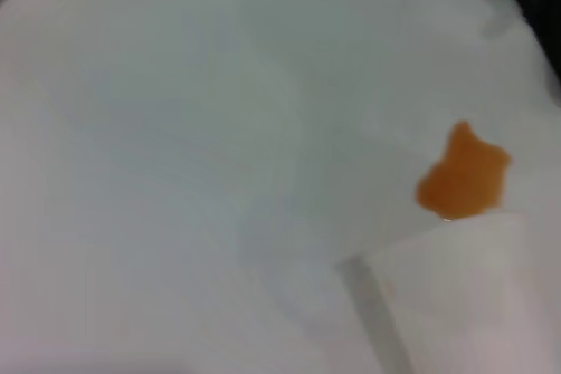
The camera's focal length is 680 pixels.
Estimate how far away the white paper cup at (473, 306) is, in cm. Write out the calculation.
Physical size ~ 9.1 cm
Endpoints: (370, 340), (539, 285)
Size in the image = sqrt((539 - 370)**2 + (340 - 285)**2) = 178 px
Depth = focal length * physical size / size in the image = 680 * 9.1 / 178 = 34.8 cm
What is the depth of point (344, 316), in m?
0.336
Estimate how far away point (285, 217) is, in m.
0.362
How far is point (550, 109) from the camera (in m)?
0.397
